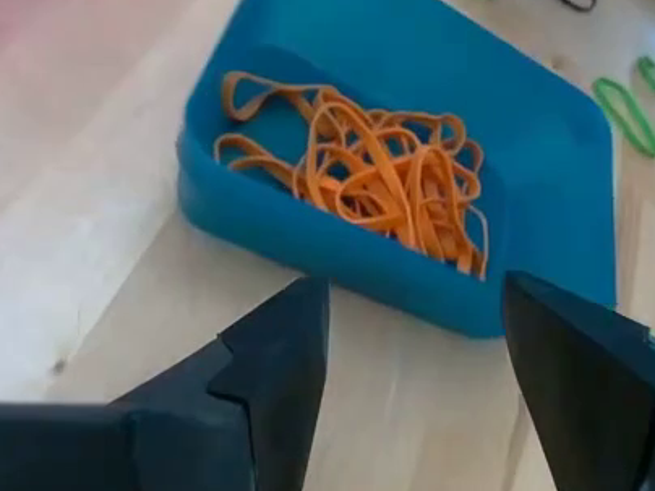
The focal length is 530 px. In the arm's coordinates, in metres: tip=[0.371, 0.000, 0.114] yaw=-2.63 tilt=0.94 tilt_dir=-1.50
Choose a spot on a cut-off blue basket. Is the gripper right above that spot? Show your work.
Cut-off blue basket: pixel (336, 25)
Spot straight below the gripper: (242, 381)
Error right in the image ~ 0.017 m
Error up in the image ~ 0.161 m
Image right, in the arm's axes = (cos(yaw), sin(yaw)) = (cos(-2.63), sin(-2.63)) = (-0.872, -0.490)
Image up, in the arm's axes = (-sin(yaw), cos(yaw)) = (0.490, -0.872)
Move = error right * image right + error up * image up = 0.017 * (-0.872, -0.490) + 0.161 * (0.490, -0.872) = (0.064, -0.149) m
Target = tip + move = (0.371, 0.000) + (0.064, -0.149) = (0.435, -0.149) m
Distance to move = sqrt(0.064**2 + (-0.149)**2) = 0.162 m
Lined up (within 0.02 m)? 0.162 >= 0.02, so no
